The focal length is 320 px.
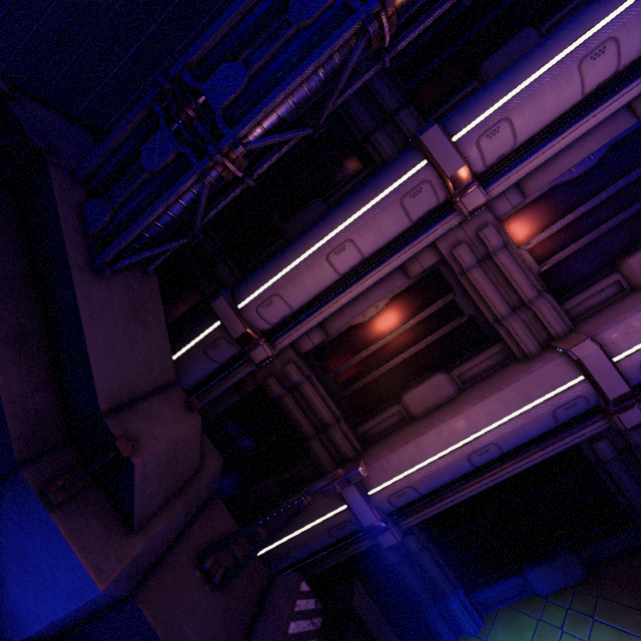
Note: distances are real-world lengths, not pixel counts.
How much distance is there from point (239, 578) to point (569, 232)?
9.07m

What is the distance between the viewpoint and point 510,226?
671cm

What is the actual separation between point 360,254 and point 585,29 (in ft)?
16.2

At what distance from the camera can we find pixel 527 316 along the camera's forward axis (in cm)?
638

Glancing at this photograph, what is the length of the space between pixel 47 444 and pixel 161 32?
20.3 ft

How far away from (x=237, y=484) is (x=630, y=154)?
1144cm

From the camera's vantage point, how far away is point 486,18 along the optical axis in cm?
635

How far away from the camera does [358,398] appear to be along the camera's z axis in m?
7.72

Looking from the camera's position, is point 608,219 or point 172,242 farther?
point 608,219

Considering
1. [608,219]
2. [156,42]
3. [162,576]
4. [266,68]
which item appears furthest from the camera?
[608,219]

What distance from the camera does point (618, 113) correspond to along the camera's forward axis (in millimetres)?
6031

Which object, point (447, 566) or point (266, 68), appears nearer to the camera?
point (266, 68)

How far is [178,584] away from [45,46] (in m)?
7.68

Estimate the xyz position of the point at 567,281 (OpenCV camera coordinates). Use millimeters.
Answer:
(5094, -796, 6613)

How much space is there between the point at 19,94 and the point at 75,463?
16.7ft

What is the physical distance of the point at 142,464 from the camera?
443 centimetres

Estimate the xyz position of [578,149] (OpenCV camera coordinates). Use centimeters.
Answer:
(500, -331, 621)

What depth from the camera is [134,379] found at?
4.92 m

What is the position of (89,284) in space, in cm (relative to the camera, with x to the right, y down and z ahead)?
(-316, -49, 439)

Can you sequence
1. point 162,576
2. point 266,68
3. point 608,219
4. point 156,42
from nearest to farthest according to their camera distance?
1. point 266,68
2. point 162,576
3. point 156,42
4. point 608,219

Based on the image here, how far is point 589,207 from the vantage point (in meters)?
6.34

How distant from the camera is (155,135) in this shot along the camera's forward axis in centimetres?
408
